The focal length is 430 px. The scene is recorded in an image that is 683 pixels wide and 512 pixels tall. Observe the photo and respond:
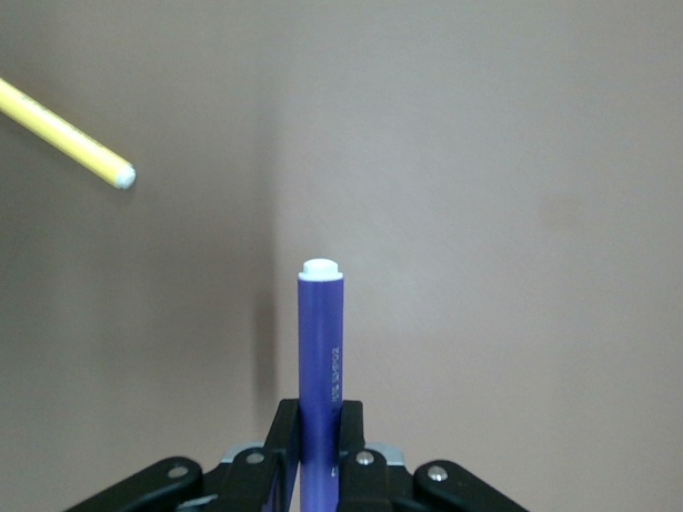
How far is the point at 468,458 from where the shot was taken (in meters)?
0.307

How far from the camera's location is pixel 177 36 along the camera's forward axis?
0.272 m

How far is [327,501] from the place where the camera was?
5.69 inches

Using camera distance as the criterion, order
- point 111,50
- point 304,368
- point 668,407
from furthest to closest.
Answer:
point 668,407
point 111,50
point 304,368

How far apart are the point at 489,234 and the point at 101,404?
28.8 centimetres

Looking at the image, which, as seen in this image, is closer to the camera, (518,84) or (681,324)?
(518,84)

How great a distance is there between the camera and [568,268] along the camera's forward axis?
11.84 inches

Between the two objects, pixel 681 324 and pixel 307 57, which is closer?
pixel 307 57

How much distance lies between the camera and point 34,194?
27.5 cm

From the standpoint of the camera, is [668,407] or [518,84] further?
[668,407]

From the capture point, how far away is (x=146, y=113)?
0.275 meters

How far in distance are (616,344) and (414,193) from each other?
7.34 inches

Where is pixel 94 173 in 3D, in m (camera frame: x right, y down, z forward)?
(-0.157, -0.052, 0.275)

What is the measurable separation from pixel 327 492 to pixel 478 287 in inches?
7.57

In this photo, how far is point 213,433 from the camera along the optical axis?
0.965 ft

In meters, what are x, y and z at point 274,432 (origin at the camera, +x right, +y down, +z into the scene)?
(-0.021, 0.056, 0.135)

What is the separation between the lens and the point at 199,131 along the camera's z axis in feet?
0.911

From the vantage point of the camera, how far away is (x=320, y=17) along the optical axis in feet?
0.907

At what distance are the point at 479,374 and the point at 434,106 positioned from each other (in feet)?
0.618

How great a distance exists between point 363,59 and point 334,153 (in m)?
0.063

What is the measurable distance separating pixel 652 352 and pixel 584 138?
0.165 m

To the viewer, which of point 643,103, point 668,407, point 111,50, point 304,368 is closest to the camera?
point 304,368

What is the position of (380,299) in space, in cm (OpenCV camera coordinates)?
(2.7, 3.0, 29.4)
